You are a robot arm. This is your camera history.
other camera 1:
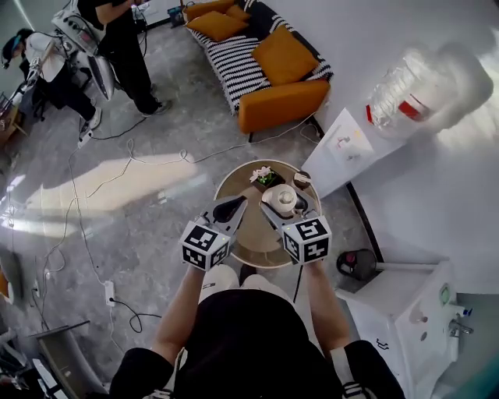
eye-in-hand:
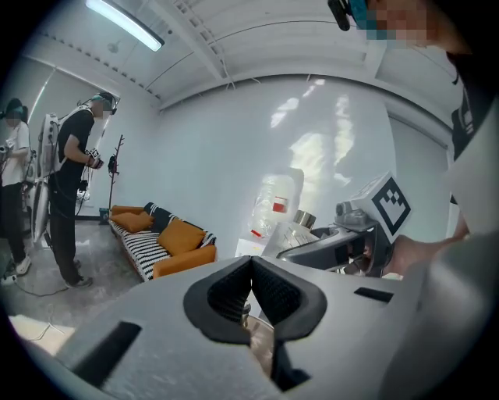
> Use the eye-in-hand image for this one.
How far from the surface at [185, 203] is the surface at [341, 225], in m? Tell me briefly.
About 1.66 m apart.
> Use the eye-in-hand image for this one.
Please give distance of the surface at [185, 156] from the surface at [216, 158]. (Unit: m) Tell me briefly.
roughly 0.61 m
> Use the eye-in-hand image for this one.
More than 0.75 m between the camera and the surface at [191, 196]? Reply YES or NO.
YES
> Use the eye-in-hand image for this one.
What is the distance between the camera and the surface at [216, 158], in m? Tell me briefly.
Maybe 1.35 m.
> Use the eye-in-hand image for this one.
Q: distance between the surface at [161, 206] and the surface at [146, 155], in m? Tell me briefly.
About 1.58 m, straight-line.
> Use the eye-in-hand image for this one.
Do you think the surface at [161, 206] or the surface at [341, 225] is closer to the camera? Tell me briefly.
The surface at [341, 225] is closer to the camera.
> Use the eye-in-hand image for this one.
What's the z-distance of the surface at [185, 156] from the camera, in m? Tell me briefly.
The camera is 1.58 m from the surface at [185, 156].
